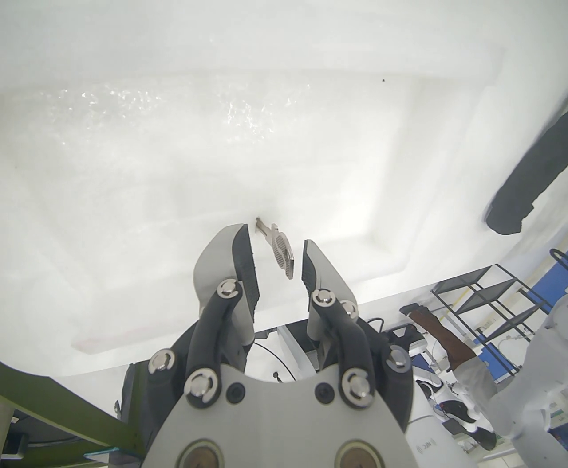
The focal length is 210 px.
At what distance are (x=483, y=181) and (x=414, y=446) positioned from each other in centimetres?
43.4

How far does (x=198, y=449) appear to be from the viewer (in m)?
0.048

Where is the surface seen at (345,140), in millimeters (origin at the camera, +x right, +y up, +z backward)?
(42, 66, -135)

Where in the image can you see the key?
[281, 249]

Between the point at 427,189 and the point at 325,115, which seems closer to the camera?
the point at 325,115

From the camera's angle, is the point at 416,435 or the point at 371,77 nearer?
the point at 371,77

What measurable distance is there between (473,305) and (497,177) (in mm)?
2644

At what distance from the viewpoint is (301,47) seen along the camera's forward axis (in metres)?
0.102

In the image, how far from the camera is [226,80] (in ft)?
0.331

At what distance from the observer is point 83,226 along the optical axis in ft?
0.377

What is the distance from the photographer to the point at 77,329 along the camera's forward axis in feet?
0.507

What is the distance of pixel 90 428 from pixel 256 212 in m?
0.520

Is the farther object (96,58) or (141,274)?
(141,274)

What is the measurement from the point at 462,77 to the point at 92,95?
0.230m

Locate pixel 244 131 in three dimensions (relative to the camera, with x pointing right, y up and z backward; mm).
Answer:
(-20, 61, -115)

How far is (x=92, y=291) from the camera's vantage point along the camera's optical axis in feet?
0.451

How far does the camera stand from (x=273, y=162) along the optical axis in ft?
0.426

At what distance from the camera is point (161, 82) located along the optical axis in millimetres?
94
